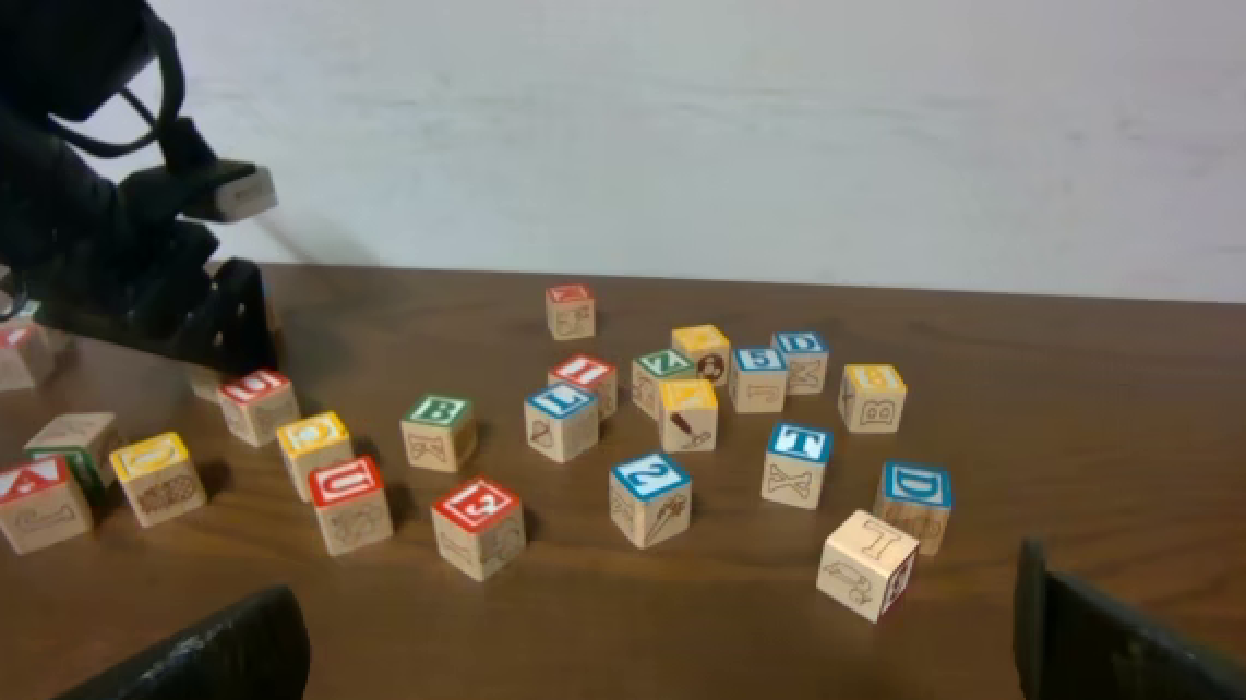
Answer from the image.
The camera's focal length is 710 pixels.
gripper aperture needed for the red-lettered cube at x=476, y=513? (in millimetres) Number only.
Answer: 43
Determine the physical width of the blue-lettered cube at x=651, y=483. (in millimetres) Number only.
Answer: 41
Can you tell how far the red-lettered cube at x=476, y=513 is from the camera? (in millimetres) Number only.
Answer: 314
